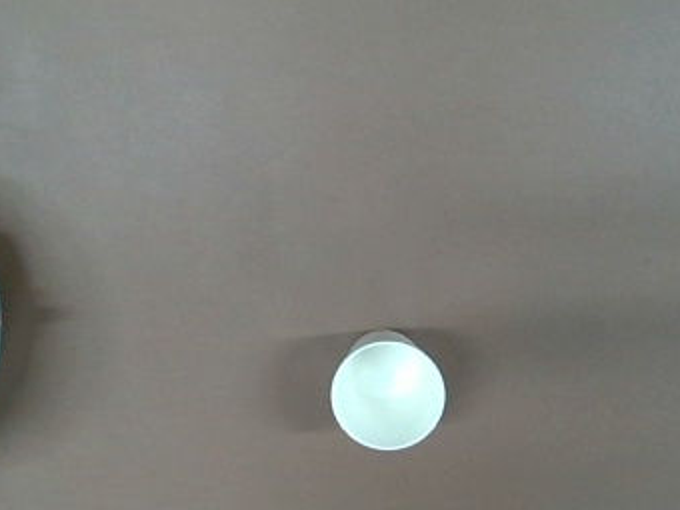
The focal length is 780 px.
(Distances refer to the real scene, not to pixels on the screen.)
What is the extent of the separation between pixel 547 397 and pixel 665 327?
0.105 m

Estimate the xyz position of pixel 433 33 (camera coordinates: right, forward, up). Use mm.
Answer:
(67, 577, 161)

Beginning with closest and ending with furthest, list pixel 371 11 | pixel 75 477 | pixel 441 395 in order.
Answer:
pixel 441 395
pixel 371 11
pixel 75 477

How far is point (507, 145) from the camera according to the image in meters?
0.588

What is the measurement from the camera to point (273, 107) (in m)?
0.581

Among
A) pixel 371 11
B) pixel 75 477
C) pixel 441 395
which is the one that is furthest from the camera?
pixel 75 477

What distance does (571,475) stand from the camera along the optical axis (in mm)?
618

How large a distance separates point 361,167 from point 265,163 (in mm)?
72

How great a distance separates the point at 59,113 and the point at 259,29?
0.533 feet

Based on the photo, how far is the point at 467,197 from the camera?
1.940 feet

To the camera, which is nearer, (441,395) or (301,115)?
(441,395)

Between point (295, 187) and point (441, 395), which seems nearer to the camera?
point (441, 395)

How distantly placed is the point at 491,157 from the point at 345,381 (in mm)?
204

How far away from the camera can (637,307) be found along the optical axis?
60.3cm

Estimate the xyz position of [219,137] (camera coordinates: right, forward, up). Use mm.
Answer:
(-91, 583, 88)

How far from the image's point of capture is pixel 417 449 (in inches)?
24.16

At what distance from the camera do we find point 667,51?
58.2 centimetres

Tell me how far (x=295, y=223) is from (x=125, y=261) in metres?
0.135

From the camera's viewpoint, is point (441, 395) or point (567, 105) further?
point (567, 105)

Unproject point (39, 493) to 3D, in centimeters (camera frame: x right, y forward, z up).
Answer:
(-24.6, 61.3, -19.5)

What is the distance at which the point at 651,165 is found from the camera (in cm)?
59.1

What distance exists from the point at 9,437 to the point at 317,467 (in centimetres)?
25.0

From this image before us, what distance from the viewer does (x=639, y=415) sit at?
0.613 metres
